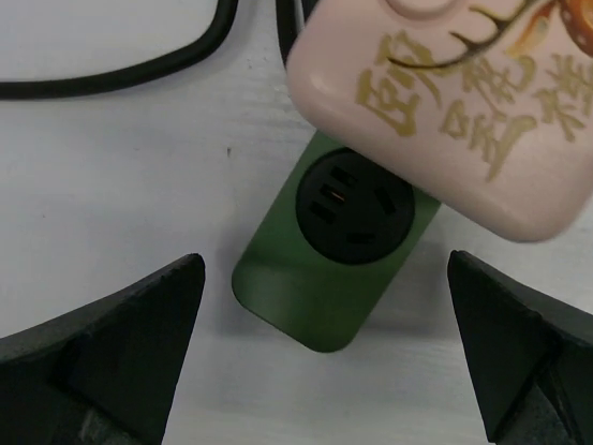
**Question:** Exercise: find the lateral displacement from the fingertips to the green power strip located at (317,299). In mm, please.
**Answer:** 2 millimeters left

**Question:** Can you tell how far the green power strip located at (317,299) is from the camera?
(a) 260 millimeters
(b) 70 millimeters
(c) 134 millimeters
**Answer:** (c) 134 millimeters

